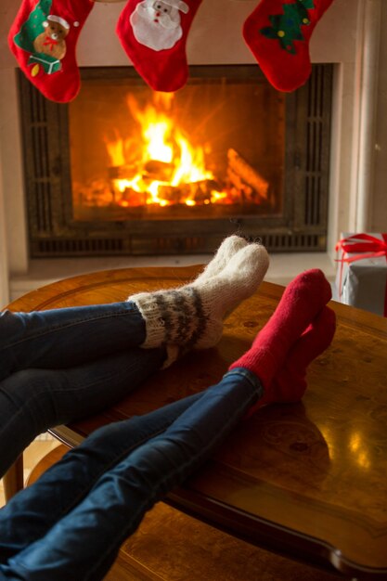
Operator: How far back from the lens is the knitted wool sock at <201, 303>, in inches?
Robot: That's 91.8 in.
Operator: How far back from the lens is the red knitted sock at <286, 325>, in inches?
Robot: That's 87.7 in.
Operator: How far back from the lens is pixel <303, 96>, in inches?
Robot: That's 131.3 in.
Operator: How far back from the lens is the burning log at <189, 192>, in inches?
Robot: That's 135.5 in.
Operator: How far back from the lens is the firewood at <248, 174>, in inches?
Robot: That's 135.5 in.
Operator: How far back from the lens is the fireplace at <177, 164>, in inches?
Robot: That's 134.6 in.
